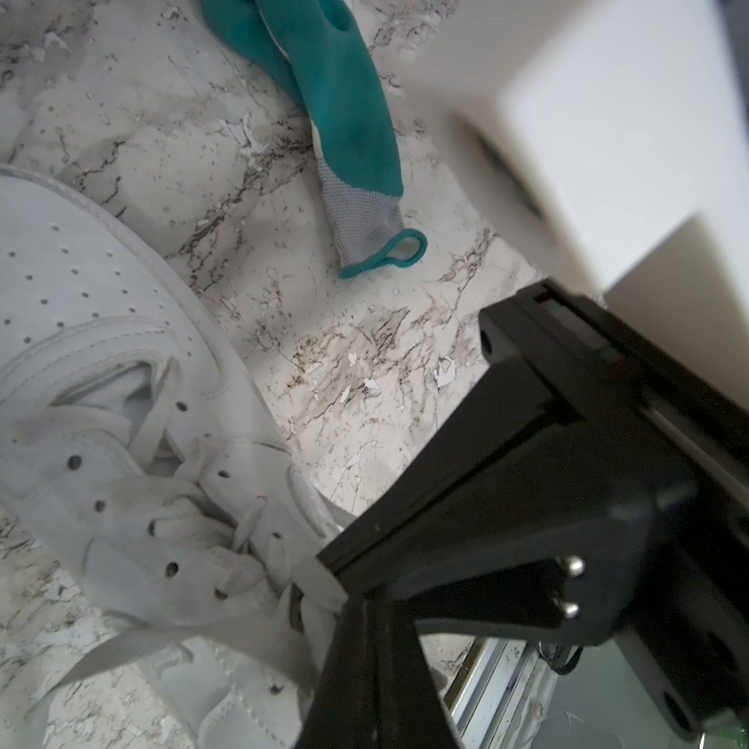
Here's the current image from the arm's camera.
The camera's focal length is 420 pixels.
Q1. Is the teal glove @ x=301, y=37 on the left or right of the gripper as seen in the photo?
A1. left

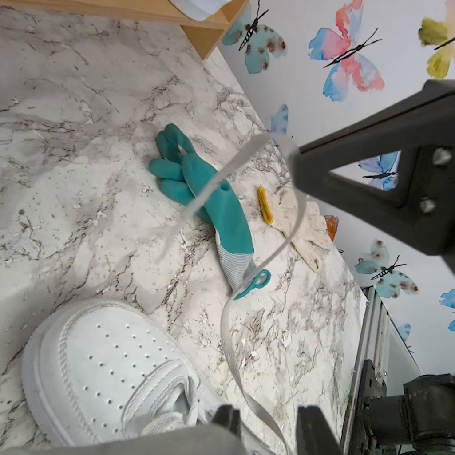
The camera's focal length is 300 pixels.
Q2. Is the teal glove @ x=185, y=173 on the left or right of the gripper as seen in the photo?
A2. left

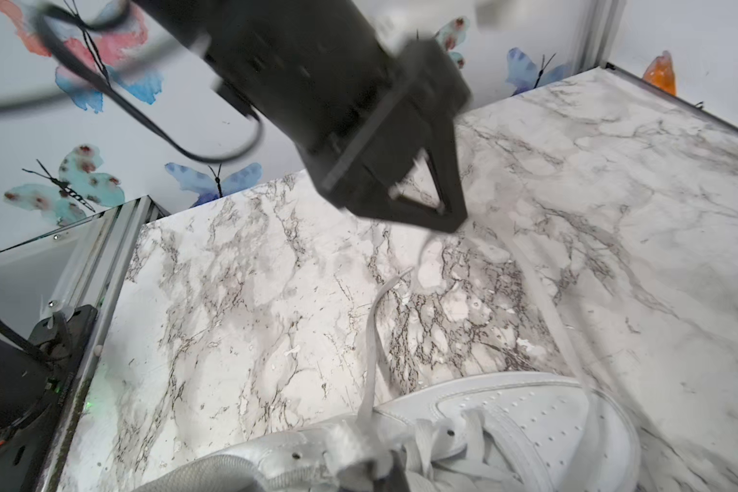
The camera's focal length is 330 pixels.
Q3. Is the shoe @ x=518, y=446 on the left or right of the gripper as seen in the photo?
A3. right

